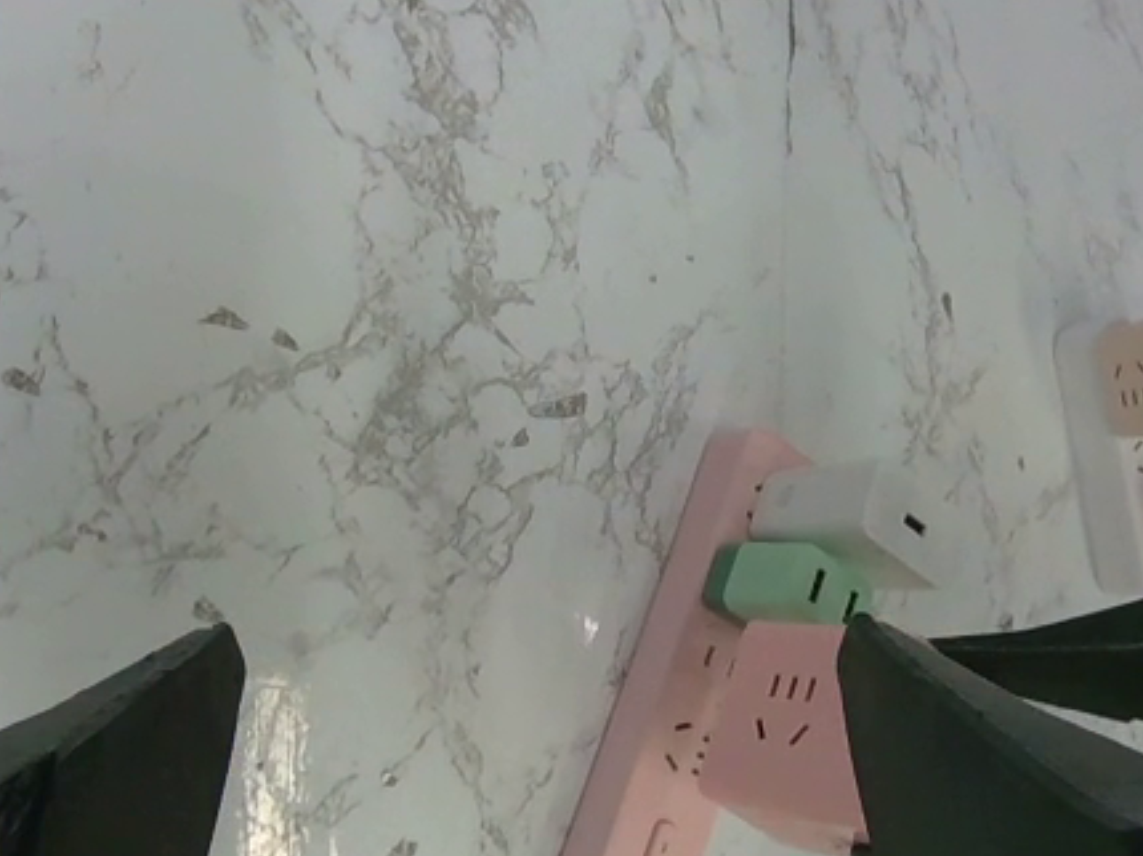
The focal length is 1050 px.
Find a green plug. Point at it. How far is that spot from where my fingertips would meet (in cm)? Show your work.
Where the fingertips would meet: at (538, 652), depth: about 14.9 cm
Green plug: at (796, 583), depth: about 35.4 cm
Ahead = object depth - fingertip depth = 35.4 - 14.9 = 20.5 cm
Right of the fingertips: about 8.5 cm
Down from the fingertips: about 0.2 cm
Total distance = sqrt(ahead^2 + right^2 + down^2) = sqrt(20.5^2 + 8.5^2 + 0.2^2) = 22.2 cm
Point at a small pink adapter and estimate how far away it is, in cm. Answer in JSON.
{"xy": [727, 716], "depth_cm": 33.6}
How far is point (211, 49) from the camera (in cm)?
33.0
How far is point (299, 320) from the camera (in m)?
0.34
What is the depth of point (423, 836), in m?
0.35
